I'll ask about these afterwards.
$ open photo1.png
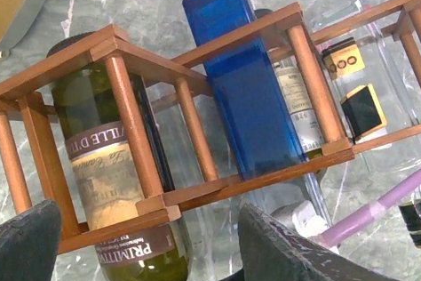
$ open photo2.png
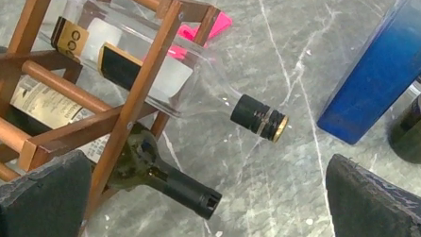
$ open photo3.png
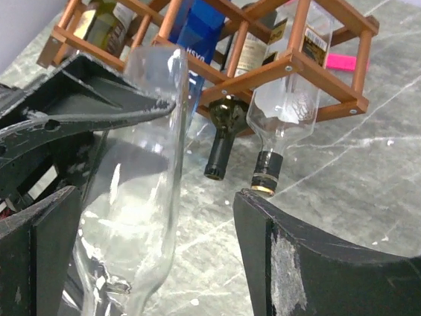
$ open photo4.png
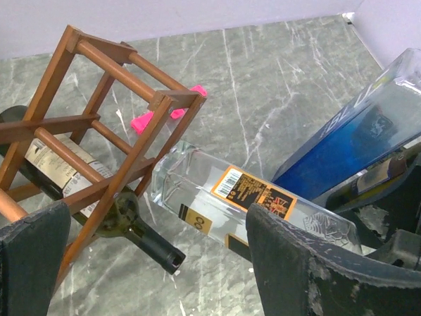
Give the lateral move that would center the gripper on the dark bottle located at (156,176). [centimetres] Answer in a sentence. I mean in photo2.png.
Centering the tool tip on the dark bottle located at (156,176) calls for a sideways translation of 6.2cm left.
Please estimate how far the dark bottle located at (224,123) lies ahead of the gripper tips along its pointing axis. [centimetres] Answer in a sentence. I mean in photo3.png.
Ignoring sideways offset, the dark bottle located at (224,123) is ahead of the fingertips along the tool axis by 26.0cm.
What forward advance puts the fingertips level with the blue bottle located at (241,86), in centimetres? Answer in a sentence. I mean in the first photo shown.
The gripper's remaining advance to be level with the blue bottle located at (241,86) is 20.3cm.
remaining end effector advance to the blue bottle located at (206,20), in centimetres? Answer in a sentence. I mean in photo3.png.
The remaining forward travel before the fingers are even with the blue bottle located at (206,20) is 37.2cm.
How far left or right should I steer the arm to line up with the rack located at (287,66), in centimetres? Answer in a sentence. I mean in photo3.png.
I need to move sideways to line up with the rack located at (287,66), and the move is 12.8cm right.
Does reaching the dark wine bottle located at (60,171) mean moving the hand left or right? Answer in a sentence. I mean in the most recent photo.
With the gripper as reference, the dark wine bottle located at (60,171) sits to the left.
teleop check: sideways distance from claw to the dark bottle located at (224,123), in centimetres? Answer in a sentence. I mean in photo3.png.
Centering the tool tip on the dark bottle located at (224,123) calls for a sideways translation of 8.6cm right.
